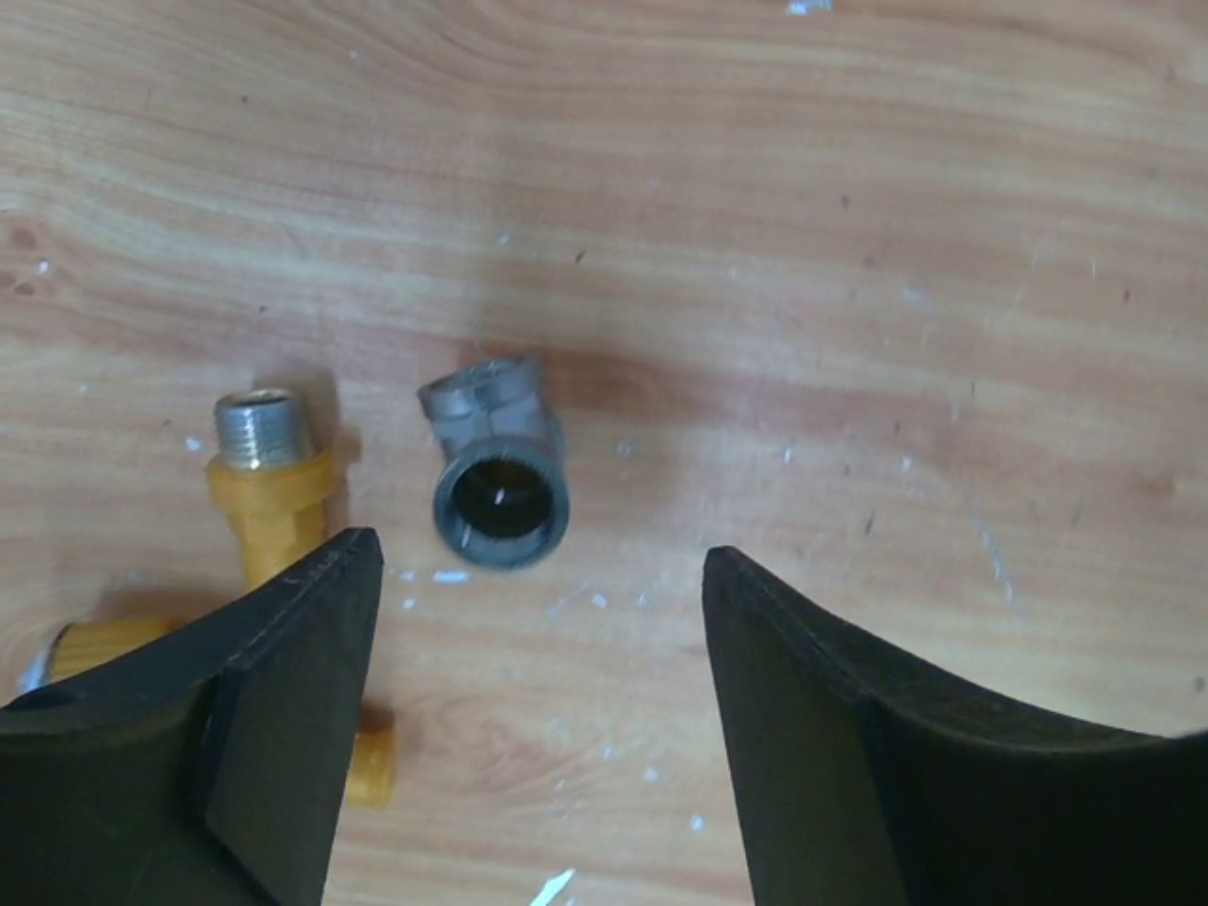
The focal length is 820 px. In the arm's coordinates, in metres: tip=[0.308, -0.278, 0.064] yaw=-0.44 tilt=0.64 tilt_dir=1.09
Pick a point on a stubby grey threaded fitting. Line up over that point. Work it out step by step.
Stubby grey threaded fitting: at (265, 433)
Spot straight below the gripper: (538, 548)
Error right in the picture ≈ -0.058 m
Error up in the picture ≈ 0.017 m
Picture right, in the arm's axes = (cos(yaw), sin(yaw)) = (cos(-0.44), sin(-0.44)) = (0.905, -0.426)
Picture up, in the arm's axes = (-sin(yaw), cos(yaw)) = (0.426, 0.905)
Move = error right × picture right + error up × picture up = -0.058 × (0.905, -0.426) + 0.017 × (0.426, 0.905) = (-0.045, 0.040) m
Goal = tip + move = (0.308, -0.278) + (-0.045, 0.040) = (0.263, -0.238) m
Length of the move = √((-0.045)² + 0.040²) = 0.060 m
Lined up already (within 0.02 m)? 0.060 ≥ 0.02, so no
